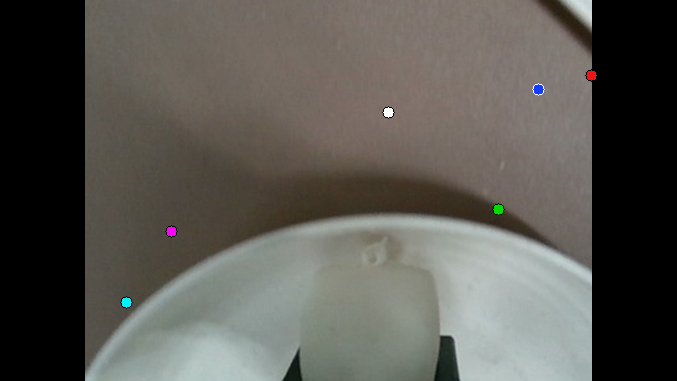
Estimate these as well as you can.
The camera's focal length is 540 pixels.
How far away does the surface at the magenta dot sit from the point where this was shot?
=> About 169 mm.
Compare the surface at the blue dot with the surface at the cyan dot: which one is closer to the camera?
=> Should be the surface at the blue dot.
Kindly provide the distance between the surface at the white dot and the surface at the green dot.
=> It's about 45 mm.
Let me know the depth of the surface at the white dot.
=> Depth: 154 mm.
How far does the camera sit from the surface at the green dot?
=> It's 161 mm away.
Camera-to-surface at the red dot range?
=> Approximately 147 mm.
